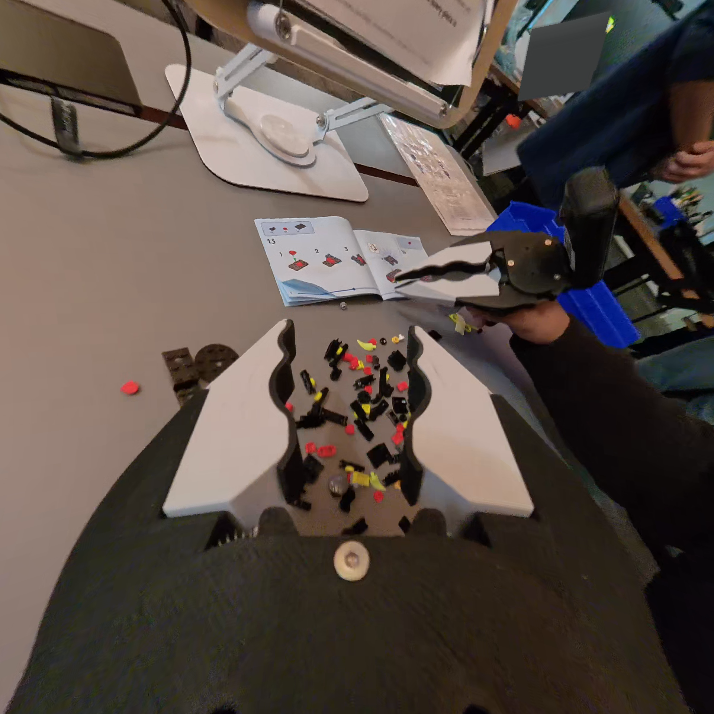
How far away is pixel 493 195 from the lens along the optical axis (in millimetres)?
3118

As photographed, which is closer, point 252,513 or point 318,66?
point 252,513

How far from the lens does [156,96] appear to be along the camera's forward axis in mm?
303

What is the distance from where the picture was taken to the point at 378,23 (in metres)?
0.235

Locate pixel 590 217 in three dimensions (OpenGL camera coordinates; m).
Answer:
(0.166, 0.099, -0.213)

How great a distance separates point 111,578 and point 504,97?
3.052 metres

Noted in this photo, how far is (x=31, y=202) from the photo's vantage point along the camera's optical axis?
0.206 metres

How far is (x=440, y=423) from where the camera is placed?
82mm

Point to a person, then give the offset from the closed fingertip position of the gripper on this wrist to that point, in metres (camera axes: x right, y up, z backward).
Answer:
(618, 116), offset (0.797, 0.720, -0.761)

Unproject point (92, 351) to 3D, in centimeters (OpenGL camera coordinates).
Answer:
(-16.8, 0.3, -19.0)

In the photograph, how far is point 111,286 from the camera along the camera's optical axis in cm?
21.1

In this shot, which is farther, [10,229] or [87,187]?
[87,187]

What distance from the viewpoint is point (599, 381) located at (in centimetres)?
31.7

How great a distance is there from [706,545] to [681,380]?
106.9 cm

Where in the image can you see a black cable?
[181, 96]

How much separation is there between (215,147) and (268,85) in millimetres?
194

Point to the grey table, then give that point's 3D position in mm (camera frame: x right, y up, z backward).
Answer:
[96,270], at (-182, 61, -210)

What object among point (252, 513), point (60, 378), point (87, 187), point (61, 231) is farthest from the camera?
point (87, 187)

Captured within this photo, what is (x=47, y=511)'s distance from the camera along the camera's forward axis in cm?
15.3

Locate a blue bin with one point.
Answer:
[595,309]

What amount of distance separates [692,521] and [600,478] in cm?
7.5
